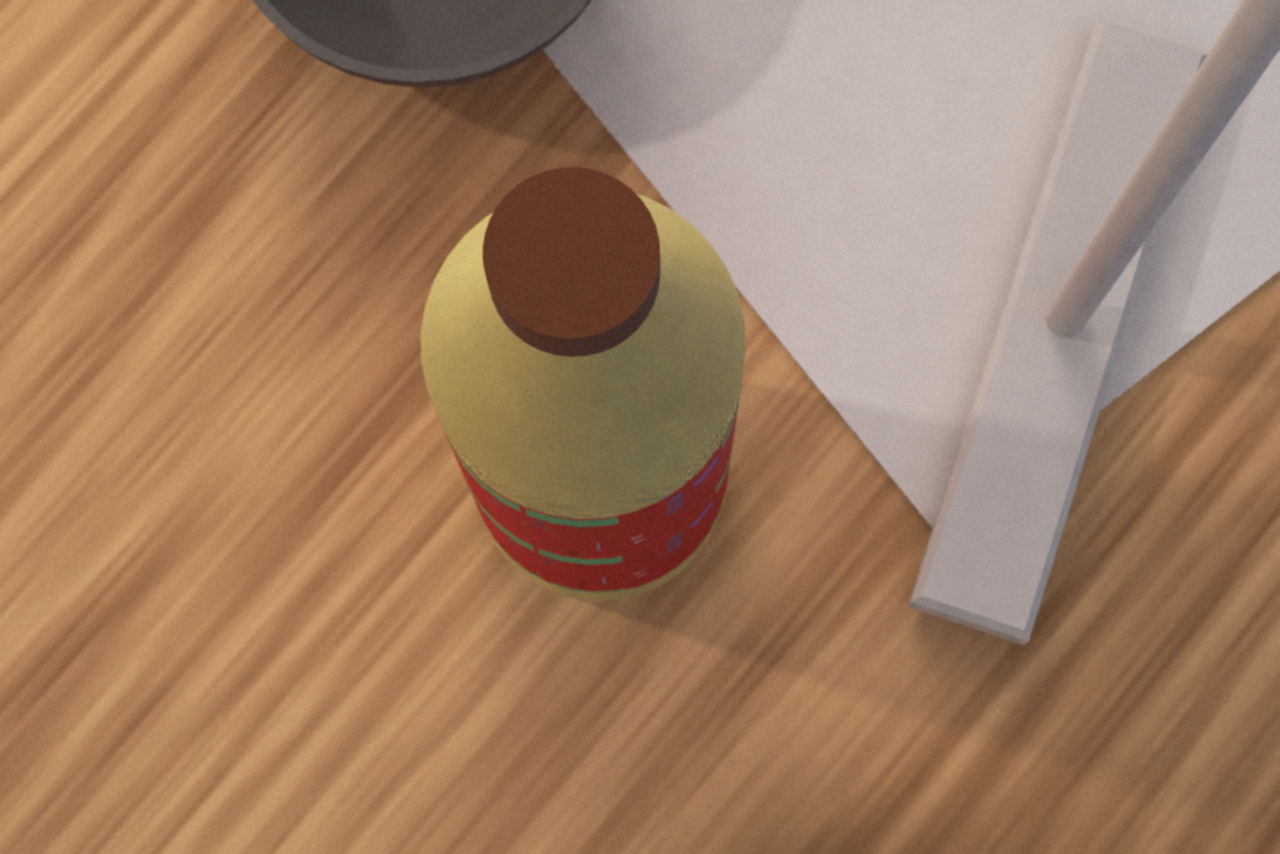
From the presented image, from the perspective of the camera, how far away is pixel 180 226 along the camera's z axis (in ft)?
1.977

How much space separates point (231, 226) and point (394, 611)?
0.360 ft

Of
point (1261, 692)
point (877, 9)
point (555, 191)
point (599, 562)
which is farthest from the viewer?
point (877, 9)

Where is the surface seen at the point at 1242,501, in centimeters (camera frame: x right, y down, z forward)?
(15.1, 1.9, 58.5)

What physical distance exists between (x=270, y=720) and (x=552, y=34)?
0.183 metres

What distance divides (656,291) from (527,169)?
0.695 feet

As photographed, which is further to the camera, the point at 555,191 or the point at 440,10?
the point at 440,10

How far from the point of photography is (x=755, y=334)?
0.595m

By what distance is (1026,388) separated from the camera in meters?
0.578

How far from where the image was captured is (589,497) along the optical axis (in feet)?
1.456

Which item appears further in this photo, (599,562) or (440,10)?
(440,10)

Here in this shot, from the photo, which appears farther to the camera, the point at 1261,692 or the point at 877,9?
the point at 877,9

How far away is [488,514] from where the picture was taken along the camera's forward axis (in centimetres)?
51.9

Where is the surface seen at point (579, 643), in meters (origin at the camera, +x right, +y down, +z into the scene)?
(-0.015, 0.054, 0.579)

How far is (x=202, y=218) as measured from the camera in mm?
603

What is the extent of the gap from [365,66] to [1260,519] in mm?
250

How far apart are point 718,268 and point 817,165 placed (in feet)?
0.529

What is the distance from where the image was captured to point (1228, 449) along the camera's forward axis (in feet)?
1.928

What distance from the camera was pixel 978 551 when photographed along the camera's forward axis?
569mm

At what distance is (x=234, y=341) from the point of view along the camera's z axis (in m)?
0.596

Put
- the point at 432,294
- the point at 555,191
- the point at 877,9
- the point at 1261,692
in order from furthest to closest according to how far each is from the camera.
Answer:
the point at 877,9
the point at 1261,692
the point at 432,294
the point at 555,191

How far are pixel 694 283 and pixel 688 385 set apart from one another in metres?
0.019

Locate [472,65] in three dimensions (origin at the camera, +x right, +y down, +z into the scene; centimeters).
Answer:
(-4.1, -8.8, 56.8)
